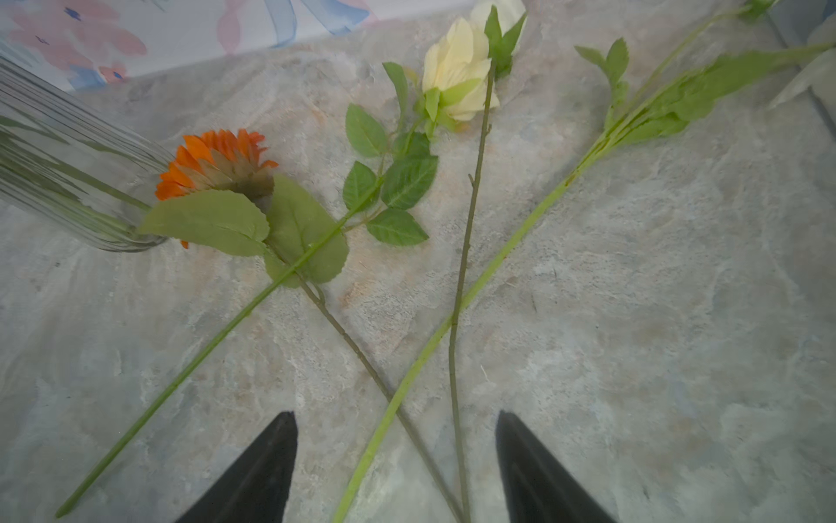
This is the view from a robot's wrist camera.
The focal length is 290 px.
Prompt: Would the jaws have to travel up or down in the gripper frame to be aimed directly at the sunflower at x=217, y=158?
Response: Up.

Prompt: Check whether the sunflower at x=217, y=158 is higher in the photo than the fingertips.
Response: Yes.

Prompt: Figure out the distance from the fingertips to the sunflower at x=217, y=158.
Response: 0.241 metres.

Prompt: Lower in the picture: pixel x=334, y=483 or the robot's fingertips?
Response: Pixel x=334, y=483.

